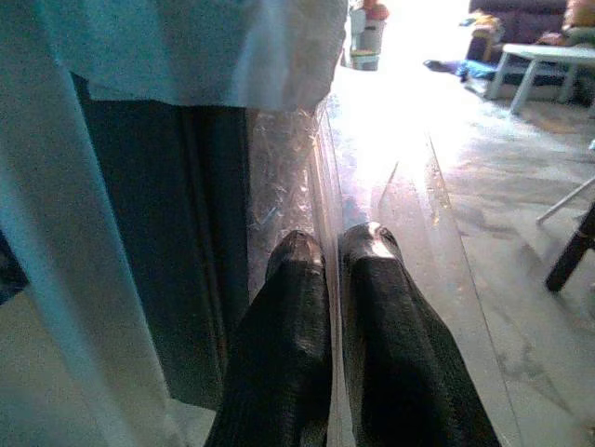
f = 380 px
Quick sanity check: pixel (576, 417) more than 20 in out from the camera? yes
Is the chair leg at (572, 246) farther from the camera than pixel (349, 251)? yes
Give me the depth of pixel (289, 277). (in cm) 7.3 cm
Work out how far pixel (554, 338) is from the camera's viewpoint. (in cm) 93.4 cm
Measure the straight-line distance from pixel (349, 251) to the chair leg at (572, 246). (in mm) 1152 mm
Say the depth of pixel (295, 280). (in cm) 7.2 cm
